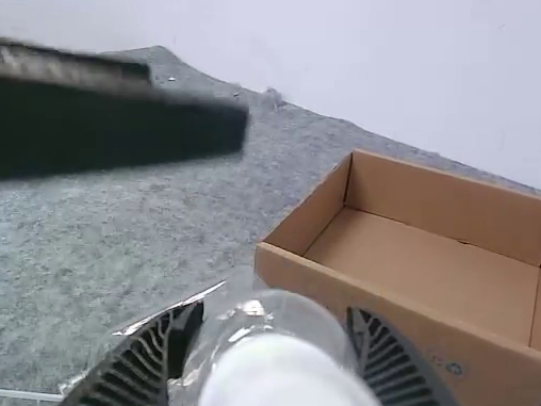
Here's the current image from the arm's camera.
Which is the closer of the two, the point at (354, 146) or the point at (474, 345)?

I'd say the point at (474, 345).

Can you tell how far the point at (291, 395) is from the camera?

The camera is 3 inches from the point at (291, 395).

Report the point-to-point distance between the point at (474, 345) and the point at (509, 26).

Just about 12 inches.

How far is the point at (245, 394) from where the picture was taken?

About 3 inches from the camera.

How far away from the viewer does the point at (509, 26) sit?

16 inches.

How much depth separates the point at (488, 254) from the point at (469, 79)?

Around 4 inches deeper.

